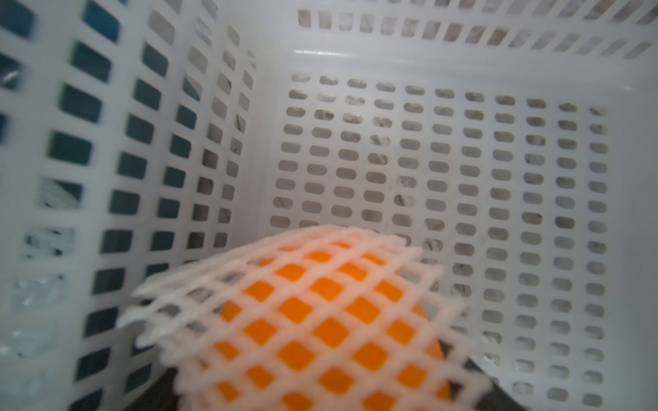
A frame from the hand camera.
claw tip to the white basket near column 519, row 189 distance	12 centimeters
